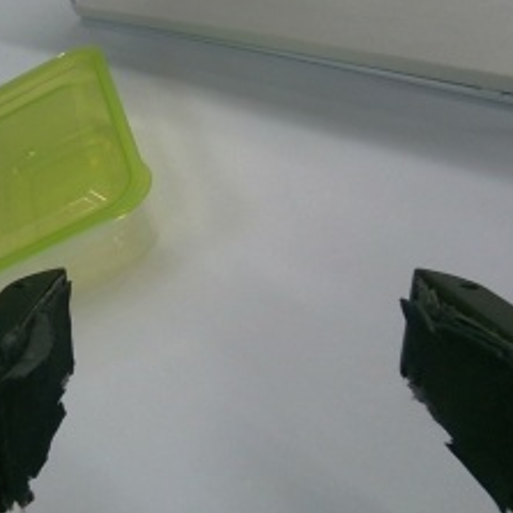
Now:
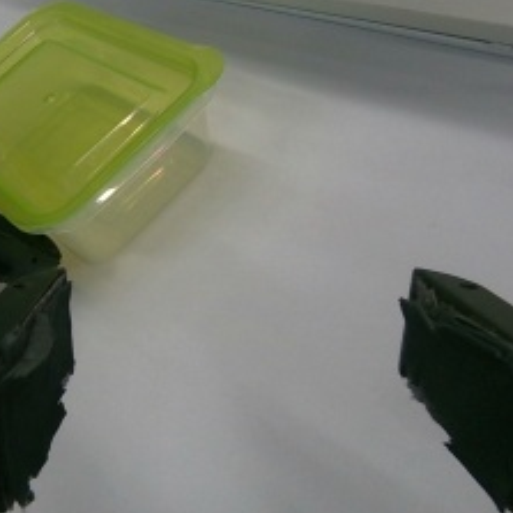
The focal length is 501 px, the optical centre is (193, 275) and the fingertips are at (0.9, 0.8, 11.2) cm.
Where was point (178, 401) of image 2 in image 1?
[171, 412]
